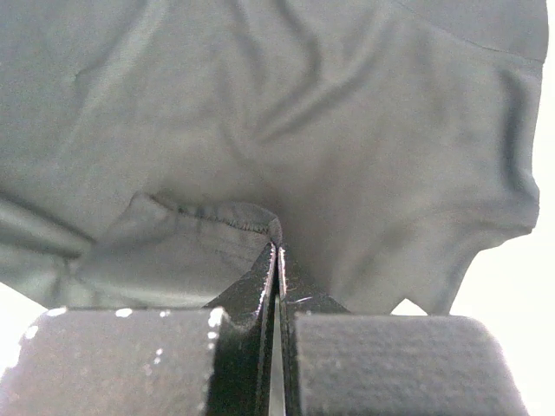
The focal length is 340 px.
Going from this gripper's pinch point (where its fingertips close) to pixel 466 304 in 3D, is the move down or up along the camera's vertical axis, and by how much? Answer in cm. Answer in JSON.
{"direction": "down", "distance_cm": 5.4}

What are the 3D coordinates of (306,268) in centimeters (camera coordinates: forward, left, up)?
(25.7, -2.3, -4.5)

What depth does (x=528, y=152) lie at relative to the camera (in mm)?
249

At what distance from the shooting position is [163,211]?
26.1 cm

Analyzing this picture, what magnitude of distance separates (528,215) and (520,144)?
0.05 m

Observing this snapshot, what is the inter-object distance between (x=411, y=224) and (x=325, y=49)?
0.484ft

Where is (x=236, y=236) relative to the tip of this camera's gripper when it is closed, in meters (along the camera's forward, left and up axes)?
(0.104, 0.028, -0.004)

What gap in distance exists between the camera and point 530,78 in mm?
254

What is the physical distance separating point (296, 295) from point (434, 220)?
0.648 feet

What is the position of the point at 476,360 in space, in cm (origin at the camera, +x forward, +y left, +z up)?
(3.2, -1.9, -1.5)

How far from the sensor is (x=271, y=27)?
26.4 cm

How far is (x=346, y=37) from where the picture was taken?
0.26m

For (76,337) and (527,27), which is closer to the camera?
(76,337)

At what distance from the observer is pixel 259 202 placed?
0.26 meters

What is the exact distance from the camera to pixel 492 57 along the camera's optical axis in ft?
0.85

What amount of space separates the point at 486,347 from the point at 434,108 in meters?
0.26

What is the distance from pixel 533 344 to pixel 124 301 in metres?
0.30

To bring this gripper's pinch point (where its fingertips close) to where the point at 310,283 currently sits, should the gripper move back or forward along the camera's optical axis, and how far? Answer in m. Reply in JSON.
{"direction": "back", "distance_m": 0.049}

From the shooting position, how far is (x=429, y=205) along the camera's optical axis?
0.25 meters

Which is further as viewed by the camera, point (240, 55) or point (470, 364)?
point (240, 55)

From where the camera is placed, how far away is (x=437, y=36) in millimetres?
264

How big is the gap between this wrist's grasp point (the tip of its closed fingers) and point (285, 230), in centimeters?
10.8

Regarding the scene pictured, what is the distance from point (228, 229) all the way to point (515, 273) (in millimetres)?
214

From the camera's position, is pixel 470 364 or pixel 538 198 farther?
pixel 538 198

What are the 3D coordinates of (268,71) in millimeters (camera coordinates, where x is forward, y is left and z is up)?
(262, 6, 105)
